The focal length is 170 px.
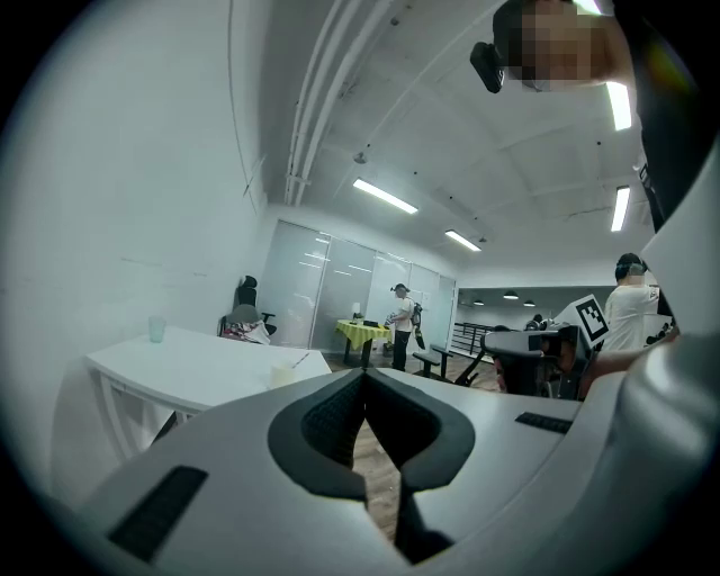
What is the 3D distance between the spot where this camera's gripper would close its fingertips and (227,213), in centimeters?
185.8

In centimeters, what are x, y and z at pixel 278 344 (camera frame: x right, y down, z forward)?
(-148.5, 103.7, 279.3)

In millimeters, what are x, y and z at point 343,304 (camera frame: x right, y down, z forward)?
(-346, 340, 3346)

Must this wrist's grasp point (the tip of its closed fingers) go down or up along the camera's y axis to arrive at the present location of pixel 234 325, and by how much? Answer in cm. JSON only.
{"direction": "down", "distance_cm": 42.3}

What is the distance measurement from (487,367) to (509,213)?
368.1 centimetres

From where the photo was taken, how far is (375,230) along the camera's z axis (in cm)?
371.8

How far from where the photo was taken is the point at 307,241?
3.08 m

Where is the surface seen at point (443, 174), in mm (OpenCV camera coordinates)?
(1545, -2106, 2655)

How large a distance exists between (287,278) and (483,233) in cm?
483.3

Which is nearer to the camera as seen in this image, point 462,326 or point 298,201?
point 298,201

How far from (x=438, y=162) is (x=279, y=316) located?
3904 millimetres

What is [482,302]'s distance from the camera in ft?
17.16

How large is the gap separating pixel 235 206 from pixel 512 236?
6.04 meters

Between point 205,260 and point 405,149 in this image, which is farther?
point 405,149

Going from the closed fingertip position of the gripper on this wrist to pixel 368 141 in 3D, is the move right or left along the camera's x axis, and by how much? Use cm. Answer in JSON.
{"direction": "right", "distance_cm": 8.2}

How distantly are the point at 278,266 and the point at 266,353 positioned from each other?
243.1 cm

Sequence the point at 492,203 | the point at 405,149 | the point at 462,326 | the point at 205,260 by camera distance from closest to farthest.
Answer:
the point at 205,260, the point at 405,149, the point at 492,203, the point at 462,326

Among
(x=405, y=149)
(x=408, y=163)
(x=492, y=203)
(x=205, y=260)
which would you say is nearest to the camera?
(x=205, y=260)

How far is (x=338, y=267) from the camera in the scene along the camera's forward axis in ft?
10.89

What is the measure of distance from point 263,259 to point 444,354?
303.9 cm

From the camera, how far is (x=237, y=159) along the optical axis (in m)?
1.05

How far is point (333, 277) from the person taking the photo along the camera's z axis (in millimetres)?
3278

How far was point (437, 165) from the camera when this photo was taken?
249.4 cm

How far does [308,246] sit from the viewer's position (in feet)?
10.14

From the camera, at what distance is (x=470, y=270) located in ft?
15.41

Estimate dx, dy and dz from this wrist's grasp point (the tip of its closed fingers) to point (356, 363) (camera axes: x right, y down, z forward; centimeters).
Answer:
(-9.6, 128.4, 269.4)

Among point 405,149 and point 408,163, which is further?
point 408,163
